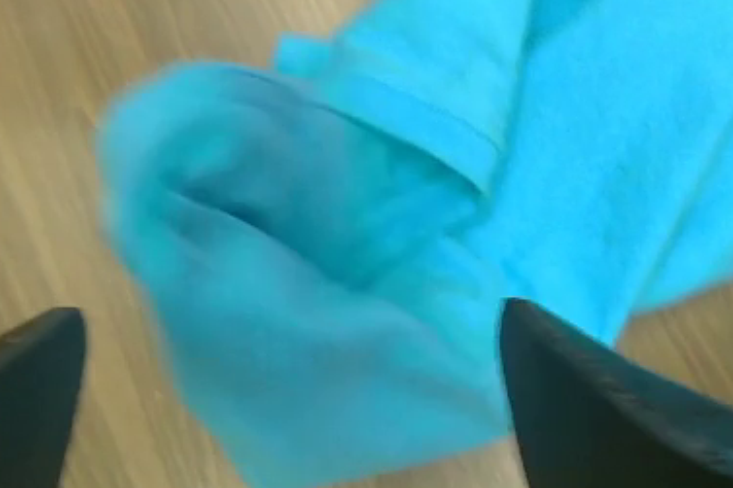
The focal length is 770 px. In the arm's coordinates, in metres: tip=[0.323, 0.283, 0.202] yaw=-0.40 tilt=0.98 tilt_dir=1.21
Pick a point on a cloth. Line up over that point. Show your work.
Cloth: at (588, 111)
Where the gripper would land: (323, 315)
Offset right in the picture ≈ 0.097 m
Offset up in the picture ≈ 0.074 m
Picture right, in the arm's axes = (cos(yaw), sin(yaw)) = (cos(-0.40), sin(-0.40)) = (0.921, -0.389)
Picture up, in the arm's axes = (-sin(yaw), cos(yaw)) = (0.389, 0.921)
Move = offset right * picture right + offset up * picture up = 0.097 * (0.921, -0.389) + 0.074 * (0.389, 0.921) = (0.118, 0.030) m
Target = tip + move = (0.323, 0.283) + (0.118, 0.030) = (0.441, 0.313) m
Length of the move = sqrt(0.118^2 + 0.030^2) = 0.122 m
Lined up already (within 0.02 m)? 0.122 >= 0.02, so no
